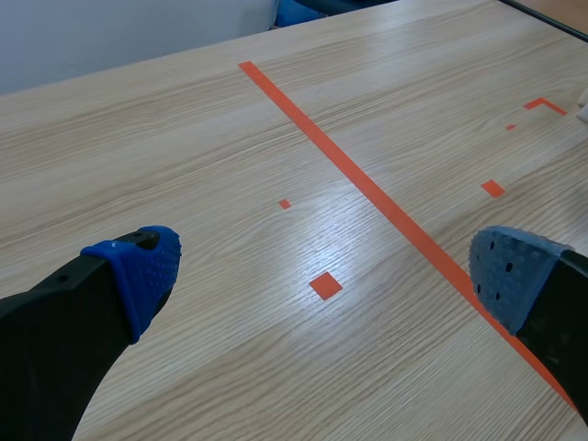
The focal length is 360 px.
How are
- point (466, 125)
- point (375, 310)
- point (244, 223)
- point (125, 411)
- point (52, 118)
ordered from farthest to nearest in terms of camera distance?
point (466, 125) > point (52, 118) > point (244, 223) > point (375, 310) > point (125, 411)

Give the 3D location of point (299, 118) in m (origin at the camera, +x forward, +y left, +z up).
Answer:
(0.414, -0.002, 0.126)

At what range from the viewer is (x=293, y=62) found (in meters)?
0.485

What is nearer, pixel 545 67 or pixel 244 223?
pixel 244 223

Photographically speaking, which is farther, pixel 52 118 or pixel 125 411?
pixel 52 118

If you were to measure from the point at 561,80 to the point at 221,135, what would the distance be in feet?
1.600

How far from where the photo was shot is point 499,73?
0.510 metres

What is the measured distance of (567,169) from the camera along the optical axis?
1.301 feet

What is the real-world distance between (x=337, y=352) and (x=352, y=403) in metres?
0.035

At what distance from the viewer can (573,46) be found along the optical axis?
576 mm

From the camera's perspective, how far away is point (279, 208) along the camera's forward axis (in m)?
0.333

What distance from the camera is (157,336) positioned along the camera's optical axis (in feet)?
0.838

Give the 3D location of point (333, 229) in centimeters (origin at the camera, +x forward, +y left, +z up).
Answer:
(32.3, -3.2, -0.1)

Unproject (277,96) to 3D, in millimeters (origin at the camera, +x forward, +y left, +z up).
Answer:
(435, 25, 158)

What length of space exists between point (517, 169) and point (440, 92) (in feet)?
0.484

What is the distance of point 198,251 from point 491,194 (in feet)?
0.956

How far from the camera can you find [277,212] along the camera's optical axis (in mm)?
330

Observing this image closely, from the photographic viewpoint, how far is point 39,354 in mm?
64

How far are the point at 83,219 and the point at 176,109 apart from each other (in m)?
0.166

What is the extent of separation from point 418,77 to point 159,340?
44.9cm

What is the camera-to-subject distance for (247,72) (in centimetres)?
46.3

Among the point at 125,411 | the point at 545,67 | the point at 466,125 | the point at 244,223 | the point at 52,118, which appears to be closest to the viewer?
the point at 125,411
